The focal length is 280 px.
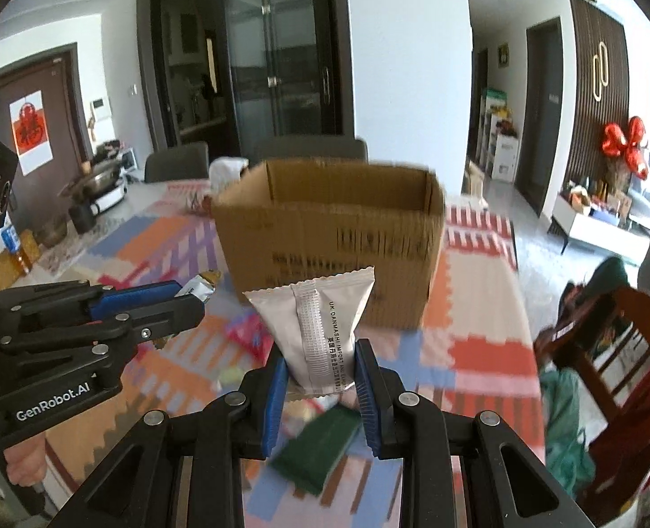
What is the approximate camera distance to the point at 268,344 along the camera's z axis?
10.70 inches

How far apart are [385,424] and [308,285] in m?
0.06

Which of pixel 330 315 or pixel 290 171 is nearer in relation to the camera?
pixel 330 315

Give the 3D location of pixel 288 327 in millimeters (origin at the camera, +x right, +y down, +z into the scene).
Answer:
(-14, 24, 103)

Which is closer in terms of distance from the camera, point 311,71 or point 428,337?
point 428,337

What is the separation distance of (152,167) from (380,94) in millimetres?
1124

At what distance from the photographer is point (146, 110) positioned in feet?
5.01

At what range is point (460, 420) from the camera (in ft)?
0.21

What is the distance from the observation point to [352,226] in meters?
0.23

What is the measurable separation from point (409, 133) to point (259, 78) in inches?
37.53

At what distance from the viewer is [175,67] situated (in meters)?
1.87

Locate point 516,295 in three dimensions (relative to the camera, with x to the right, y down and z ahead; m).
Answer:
(0.281, 0.044, 0.334)

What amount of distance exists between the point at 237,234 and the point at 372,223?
139 mm

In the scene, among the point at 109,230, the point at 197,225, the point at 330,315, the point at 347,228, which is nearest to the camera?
the point at 330,315

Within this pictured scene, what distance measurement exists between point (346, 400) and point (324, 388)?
6.21 inches

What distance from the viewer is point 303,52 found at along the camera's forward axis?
1.21m

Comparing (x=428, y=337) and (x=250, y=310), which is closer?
(x=428, y=337)

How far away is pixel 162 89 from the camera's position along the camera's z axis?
5.040 ft

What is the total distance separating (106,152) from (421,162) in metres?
2.34

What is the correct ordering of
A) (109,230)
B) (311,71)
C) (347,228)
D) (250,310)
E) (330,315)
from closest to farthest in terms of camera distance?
(330,315) → (347,228) → (250,310) → (109,230) → (311,71)

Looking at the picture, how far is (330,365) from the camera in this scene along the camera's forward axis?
0.343 ft

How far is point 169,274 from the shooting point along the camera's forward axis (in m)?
0.42

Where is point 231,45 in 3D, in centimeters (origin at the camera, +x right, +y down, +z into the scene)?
(-57.0, -136.8, 124.6)
